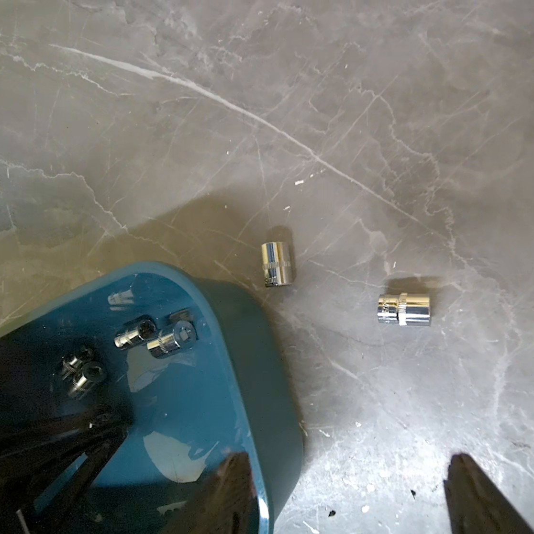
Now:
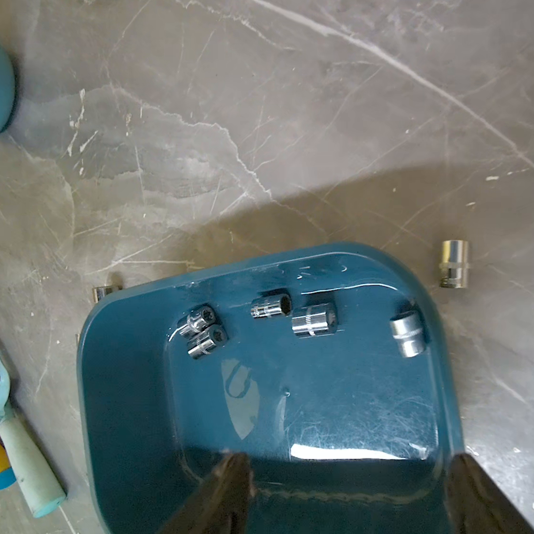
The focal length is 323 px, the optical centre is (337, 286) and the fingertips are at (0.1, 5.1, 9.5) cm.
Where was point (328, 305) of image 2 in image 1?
[181, 323]
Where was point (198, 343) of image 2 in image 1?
[75, 382]
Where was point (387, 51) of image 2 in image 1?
[202, 85]
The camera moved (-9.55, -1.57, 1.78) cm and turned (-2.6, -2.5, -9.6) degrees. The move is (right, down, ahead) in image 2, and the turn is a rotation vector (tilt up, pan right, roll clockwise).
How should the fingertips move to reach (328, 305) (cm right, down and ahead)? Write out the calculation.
In image 1: (181, 323)
Lens distortion: small
Without the rotation = (181, 323) rotated by (2.6, 2.5, 9.6) degrees = (196, 283)
Parallax in x = 196 − 328 = -132 px
Pixels from centre = 196 − 337 = -141 px
Depth = (focal length × move right − pixels from centre × move ahead) ÷ parallax = (323 × (-9.55) − (-141) × 1.78) ÷ (-132) = (-3084.65 − (-250.98)) ÷ (-132) = -2833.67 ÷ (-132) = 21.5 cm
Right of the camera = (x − centre x) × depth ÷ focal length = (328 − 337) × 21.5 ÷ 323 = -0.6 cm
Down from the camera = (y − centre y) × depth ÷ focal length = (305 − 286) × 21.5 ÷ 323 = 1.3 cm
From the fingertips = (right, down, depth) − fingertips = (-0.6, 1.3, 21.5) − (0.1, 5.1, 9.5) = (-0.7, -3.8, 12.0) cm
Between the fingers? no
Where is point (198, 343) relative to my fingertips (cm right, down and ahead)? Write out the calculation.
In image 1: (75, 382)
Lens distortion: small
Without the rotation = (75, 382) rotated by (2.6, 2.5, 9.6) degrees = (89, 322)
Parallax in x = 89 − 198 = -109 px
Pixels from centre = 89 − 337 = -248 px
Depth = (focal length × move right − pixels from centre × move ahead) ÷ parallax = (323 × (-9.55) − (-248) × 1.78) ÷ (-109) = (-3084.65 − (-441.44)) ÷ (-109) = -2643.21 ÷ (-109) = 24.2 cm
Right of the camera ≈ -10.5 cm
Down from the camera ≈ 3.9 cm
From the fingertips = (right, down, depth) − fingertips = (-10.5, 3.9, 24.2) − (0.1, 5.1, 9.5) = (-10.6, -1.2, 14.7) cm
Between the fingers? no
